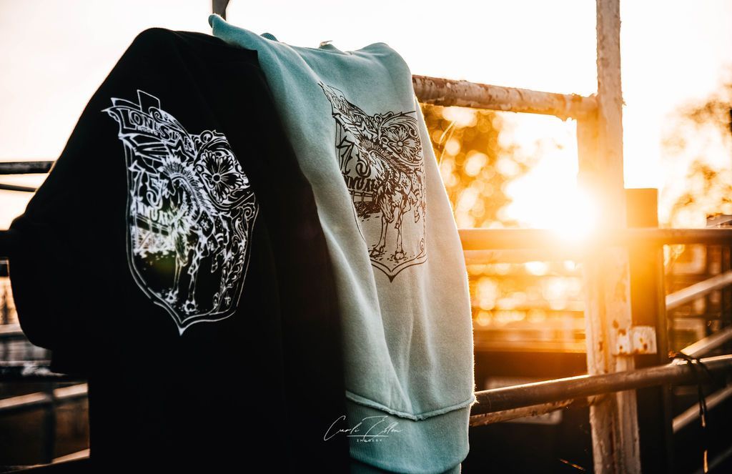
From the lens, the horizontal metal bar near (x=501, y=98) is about 107.8cm away.
